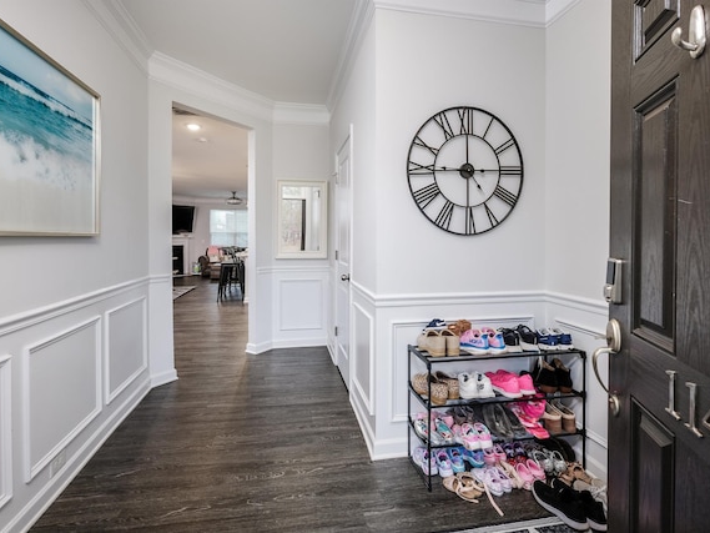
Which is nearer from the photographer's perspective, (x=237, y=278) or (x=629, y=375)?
(x=629, y=375)

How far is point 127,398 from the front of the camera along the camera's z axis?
2.42 meters

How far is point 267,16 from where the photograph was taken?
230 cm

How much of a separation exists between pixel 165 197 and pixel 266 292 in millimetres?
1402

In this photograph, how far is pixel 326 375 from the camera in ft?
10.4

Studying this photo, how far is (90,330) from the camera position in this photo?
197cm

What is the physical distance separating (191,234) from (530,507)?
12034mm

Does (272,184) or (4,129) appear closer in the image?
(4,129)

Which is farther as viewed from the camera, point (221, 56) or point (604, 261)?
point (221, 56)

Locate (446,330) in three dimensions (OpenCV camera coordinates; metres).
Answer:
(0.47, 0.33, 1.82)

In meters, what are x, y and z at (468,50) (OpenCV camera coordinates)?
(0.64, -1.22, 2.00)

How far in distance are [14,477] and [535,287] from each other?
2.71 meters

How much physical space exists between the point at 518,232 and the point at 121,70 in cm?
277

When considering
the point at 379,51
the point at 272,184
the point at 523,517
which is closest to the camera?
the point at 523,517

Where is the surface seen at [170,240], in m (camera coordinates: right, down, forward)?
(-1.57, -0.22, 2.93)

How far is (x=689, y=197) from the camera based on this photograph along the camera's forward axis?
0.68 m

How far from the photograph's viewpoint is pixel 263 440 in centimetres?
214

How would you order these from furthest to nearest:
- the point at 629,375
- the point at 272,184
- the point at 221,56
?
the point at 272,184, the point at 221,56, the point at 629,375

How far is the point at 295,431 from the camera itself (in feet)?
7.34

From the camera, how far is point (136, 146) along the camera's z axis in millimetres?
2543

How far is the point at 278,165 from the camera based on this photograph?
3.83 m

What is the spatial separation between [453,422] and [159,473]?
1.58 m

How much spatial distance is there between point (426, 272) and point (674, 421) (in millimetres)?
1343
